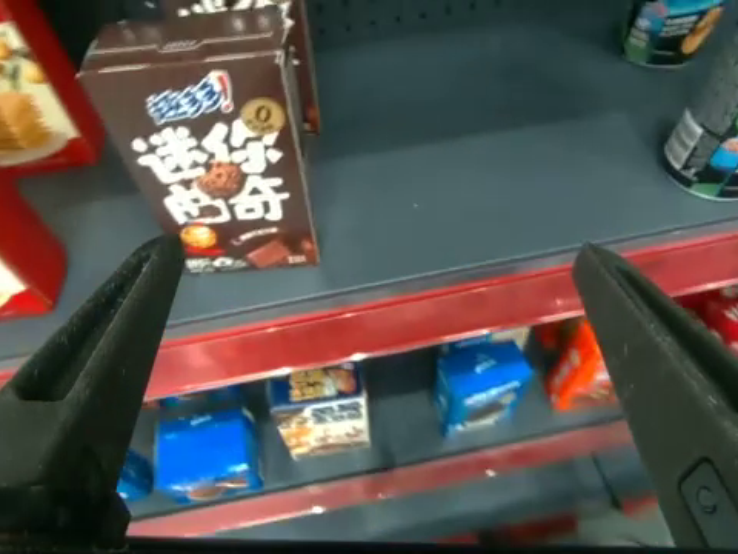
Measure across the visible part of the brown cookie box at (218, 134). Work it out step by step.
Real size ≈ 8.6 cm
Endpoints: (114, 140), (298, 130)
Size in pixels = √((298 - 114)² + (140 - 130)²) = 184 px
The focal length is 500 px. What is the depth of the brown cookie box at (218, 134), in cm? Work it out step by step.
Distance = focal length × real size / size in pixels = 500 × 8.6 / 184 = 23.4 cm
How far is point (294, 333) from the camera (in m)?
0.305
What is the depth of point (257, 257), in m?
0.307
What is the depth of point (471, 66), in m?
0.434
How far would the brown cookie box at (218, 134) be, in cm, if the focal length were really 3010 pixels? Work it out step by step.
Distance = focal length × real size / size in pixels = 3010 × 8.6 / 184 = 140.7 cm
